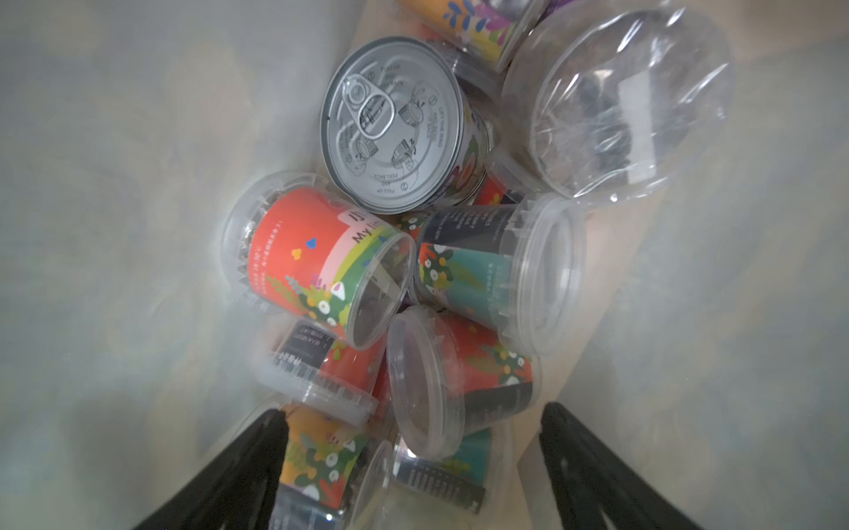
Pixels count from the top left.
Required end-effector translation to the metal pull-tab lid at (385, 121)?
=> Shift 16 mm left, 78 mm up and 96 mm forward.
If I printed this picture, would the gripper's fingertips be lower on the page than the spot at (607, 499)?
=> No.
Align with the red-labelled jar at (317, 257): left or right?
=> Looks like left.
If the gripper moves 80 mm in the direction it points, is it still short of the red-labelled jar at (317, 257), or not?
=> no
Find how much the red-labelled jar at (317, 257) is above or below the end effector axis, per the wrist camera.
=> 28 mm up in the wrist view.
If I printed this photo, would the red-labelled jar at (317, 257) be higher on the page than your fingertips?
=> Yes.
